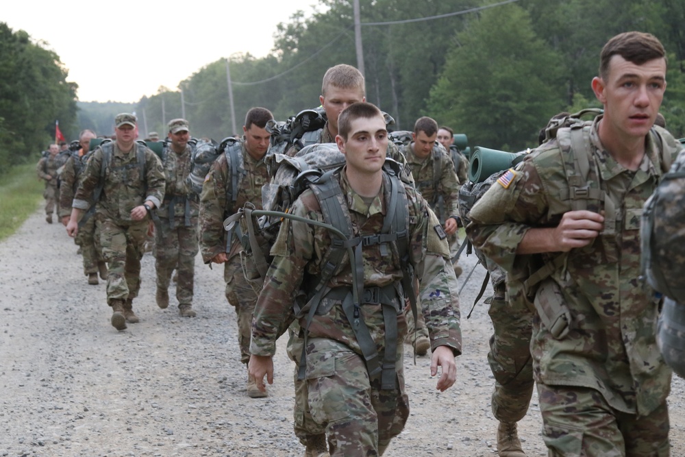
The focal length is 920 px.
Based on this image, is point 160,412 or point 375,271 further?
point 160,412

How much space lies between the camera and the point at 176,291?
12094 mm

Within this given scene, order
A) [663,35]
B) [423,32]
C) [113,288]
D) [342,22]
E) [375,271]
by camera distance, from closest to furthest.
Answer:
[375,271] < [113,288] < [663,35] < [423,32] < [342,22]

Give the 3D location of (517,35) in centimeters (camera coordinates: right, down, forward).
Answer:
(840, -923, 4391)

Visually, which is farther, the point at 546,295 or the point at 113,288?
the point at 113,288

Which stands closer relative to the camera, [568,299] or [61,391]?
[568,299]

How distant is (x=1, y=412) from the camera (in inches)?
286

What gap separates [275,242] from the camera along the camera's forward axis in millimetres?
4449

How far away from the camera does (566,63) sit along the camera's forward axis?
4472cm

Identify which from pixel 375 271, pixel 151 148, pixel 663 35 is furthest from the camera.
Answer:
pixel 663 35

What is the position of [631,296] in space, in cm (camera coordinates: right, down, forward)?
(111, 26, 352)

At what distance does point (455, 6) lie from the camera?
6044 centimetres

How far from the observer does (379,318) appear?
14.5 ft

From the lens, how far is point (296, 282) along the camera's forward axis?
14.5ft

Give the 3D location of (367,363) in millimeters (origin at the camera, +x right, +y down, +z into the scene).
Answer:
(118, 639, 4332)

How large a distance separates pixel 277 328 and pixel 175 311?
24.6 ft

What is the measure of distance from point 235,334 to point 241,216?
204 inches

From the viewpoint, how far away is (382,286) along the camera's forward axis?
14.5ft

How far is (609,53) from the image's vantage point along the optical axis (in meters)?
3.57

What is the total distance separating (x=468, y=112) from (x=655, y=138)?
40.9 metres

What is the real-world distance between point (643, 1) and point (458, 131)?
10.6 meters

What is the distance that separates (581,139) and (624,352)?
0.86 metres

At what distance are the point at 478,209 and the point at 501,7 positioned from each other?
1672 inches
